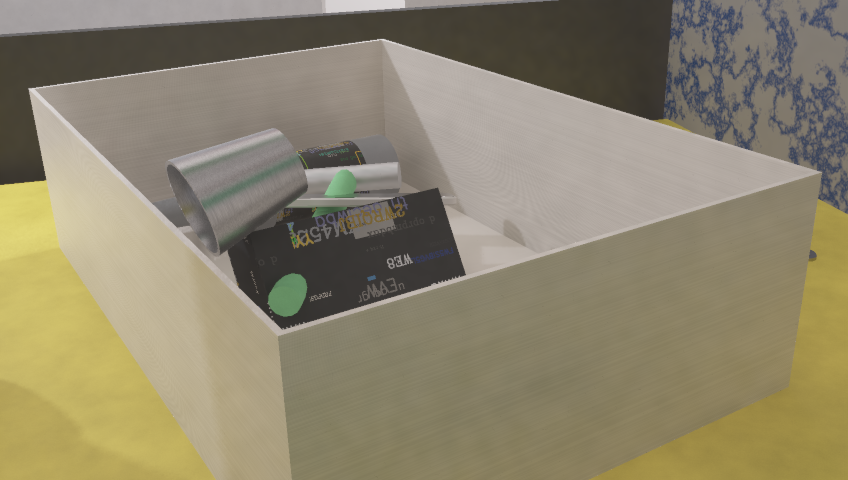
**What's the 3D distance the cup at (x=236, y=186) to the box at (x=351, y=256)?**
Roughly 11.7 centimeters.

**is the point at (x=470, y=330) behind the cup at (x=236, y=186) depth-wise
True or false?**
false

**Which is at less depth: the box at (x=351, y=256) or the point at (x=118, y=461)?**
Should be the point at (x=118, y=461).

